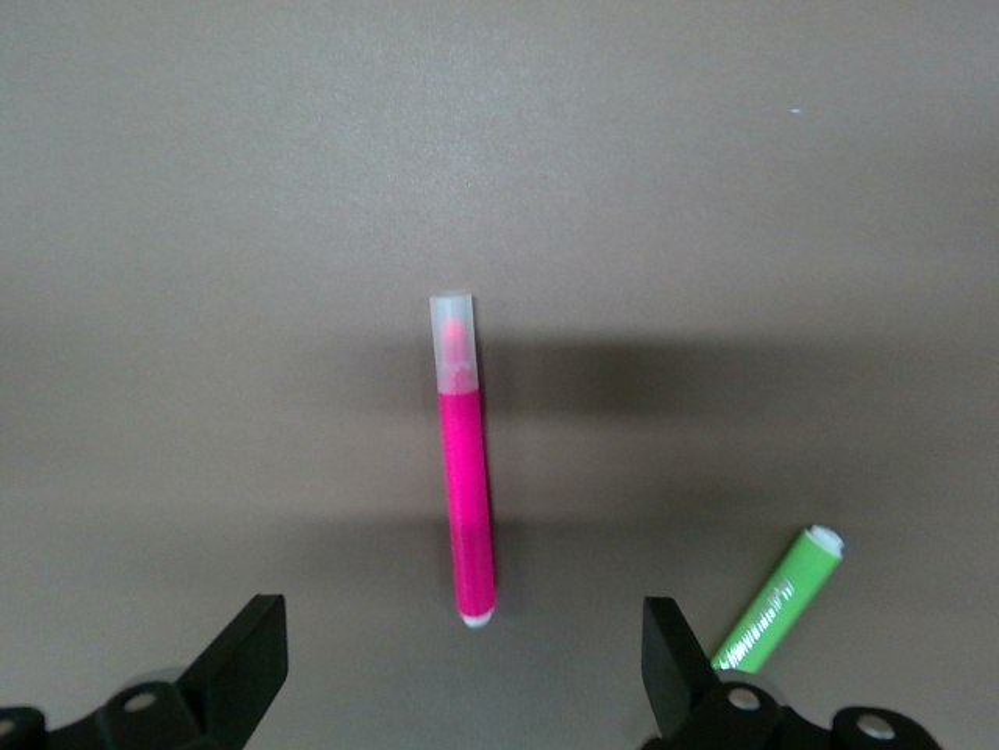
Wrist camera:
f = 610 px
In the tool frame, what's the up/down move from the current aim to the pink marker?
0.020 meters up

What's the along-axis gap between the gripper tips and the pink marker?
Approx. 0.067 meters

